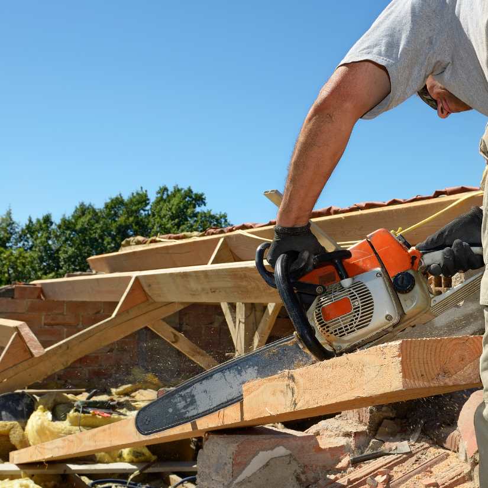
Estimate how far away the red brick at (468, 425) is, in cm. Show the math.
Opposite edges: (474, 391), (468, 460)
Actual span ≈ 24.6 cm
Span in pixels = √((474 - 468)² + (460 - 391)²) = 69 px
Focal length ≈ 550 px
Distance from the camera = focal length · actual span / span in pixels = 550 · 24.6 / 69 = 196.1 cm
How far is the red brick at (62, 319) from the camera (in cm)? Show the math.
Opposite edges: (45, 321), (79, 321)
Actual span ≈ 37.1 cm
Span in pixels = 79 - 45 = 34 px
Distance from the camera = focal length · actual span / span in pixels = 550 · 37.1 / 34 = 600.1 cm
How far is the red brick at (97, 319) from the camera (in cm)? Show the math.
Opposite edges: (81, 324), (109, 312)
Actual span ≈ 34.6 cm
Span in pixels = √((109 - 81)² + (324 - 312)²) = 30 px
Distance from the camera = focal length · actual span / span in pixels = 550 · 34.6 / 30 = 634.3 cm
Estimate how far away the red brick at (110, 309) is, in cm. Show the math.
Opposite edges: (109, 301), (109, 316)
Actual span ≈ 16.9 cm
Span in pixels = 316 - 301 = 15 px
Distance from the camera = focal length · actual span / span in pixels = 550 · 16.9 / 15 = 619.7 cm
